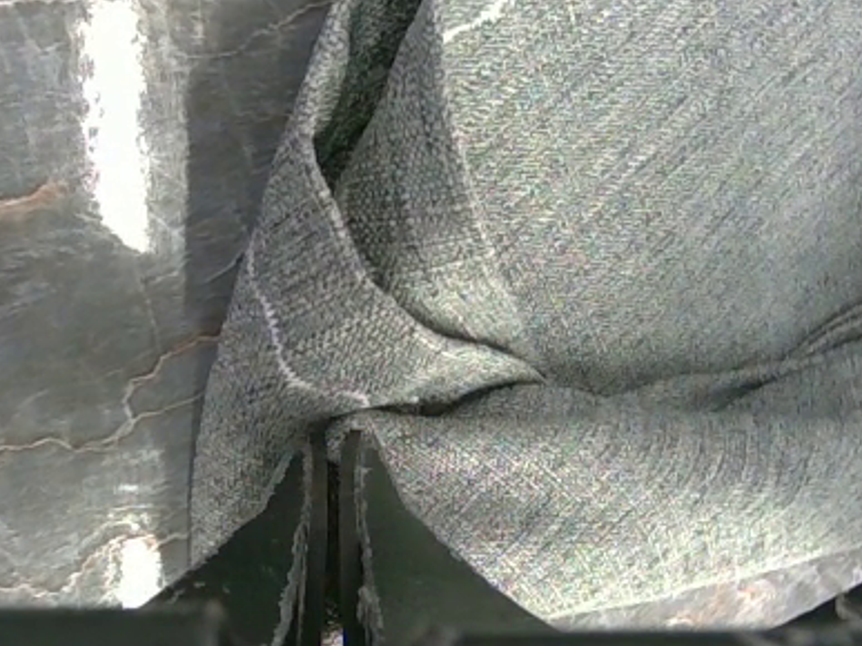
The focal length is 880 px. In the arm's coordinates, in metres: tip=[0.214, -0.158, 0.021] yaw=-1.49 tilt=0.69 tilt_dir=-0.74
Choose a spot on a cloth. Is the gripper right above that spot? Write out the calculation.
Cloth: pixel (653, 163)
Spot straight below the gripper: (297, 420)
Error right in the picture ~ 0.086 m
Error up in the picture ~ 0.037 m
Picture right, in the arm's axes = (cos(yaw), sin(yaw)) = (cos(-1.49), sin(-1.49)) = (0.081, -0.997)
Picture up, in the arm's axes = (-sin(yaw), cos(yaw)) = (0.997, 0.081)
Move = error right * picture right + error up * picture up = 0.086 * (0.081, -0.997) + 0.037 * (0.997, 0.081) = (0.044, -0.083) m
New position = tip + move = (0.214, -0.158) + (0.044, -0.083) = (0.258, -0.241) m
Length of the move = sqrt(0.044**2 + (-0.083)**2) = 0.094 m
Lined up (within 0.02 m)? 0.094 >= 0.02, so no
